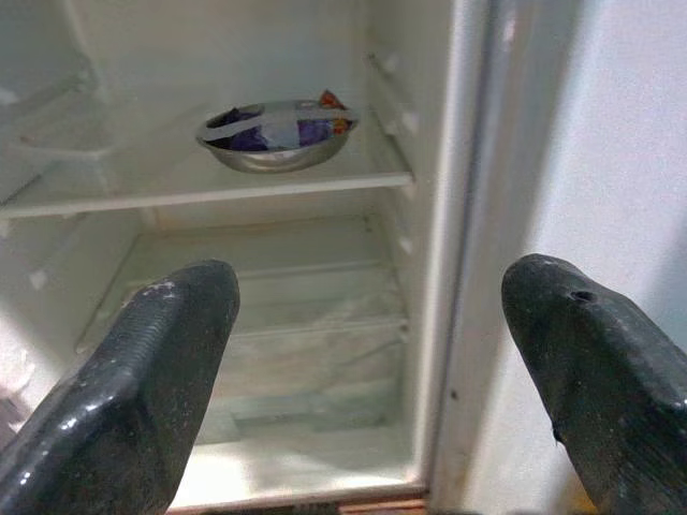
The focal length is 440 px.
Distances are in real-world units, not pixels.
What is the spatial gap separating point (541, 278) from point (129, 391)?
7.6 centimetres

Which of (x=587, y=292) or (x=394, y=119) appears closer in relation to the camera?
(x=587, y=292)

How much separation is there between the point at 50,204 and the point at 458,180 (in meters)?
0.364

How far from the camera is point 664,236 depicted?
0.763 ft

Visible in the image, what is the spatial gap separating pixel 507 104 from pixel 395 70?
0.572ft

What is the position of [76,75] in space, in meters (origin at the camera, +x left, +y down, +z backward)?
(0.336, -0.228, -0.533)

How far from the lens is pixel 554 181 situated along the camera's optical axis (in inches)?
8.41

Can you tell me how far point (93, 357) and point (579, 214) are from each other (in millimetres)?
230

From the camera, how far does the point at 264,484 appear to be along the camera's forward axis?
58.0cm

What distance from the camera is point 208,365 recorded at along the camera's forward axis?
84 mm

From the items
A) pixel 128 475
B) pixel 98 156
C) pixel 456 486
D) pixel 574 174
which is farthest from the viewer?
pixel 456 486

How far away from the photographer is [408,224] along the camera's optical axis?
409mm

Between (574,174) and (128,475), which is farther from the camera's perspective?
(574,174)

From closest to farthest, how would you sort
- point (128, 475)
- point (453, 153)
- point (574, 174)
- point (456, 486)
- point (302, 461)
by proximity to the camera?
point (128, 475)
point (574, 174)
point (453, 153)
point (456, 486)
point (302, 461)

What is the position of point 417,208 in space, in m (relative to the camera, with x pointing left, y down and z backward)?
(-0.059, -0.043, -0.369)

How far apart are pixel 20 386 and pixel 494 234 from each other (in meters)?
0.449

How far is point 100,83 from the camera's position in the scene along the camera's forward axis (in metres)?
0.553

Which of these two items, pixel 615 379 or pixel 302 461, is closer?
pixel 615 379

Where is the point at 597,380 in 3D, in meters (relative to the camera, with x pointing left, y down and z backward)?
(-0.039, 0.019, -0.068)

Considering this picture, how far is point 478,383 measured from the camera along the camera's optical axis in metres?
0.350

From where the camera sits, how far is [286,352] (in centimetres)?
52.1

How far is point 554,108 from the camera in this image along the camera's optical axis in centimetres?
20.0

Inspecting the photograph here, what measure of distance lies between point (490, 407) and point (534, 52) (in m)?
0.260
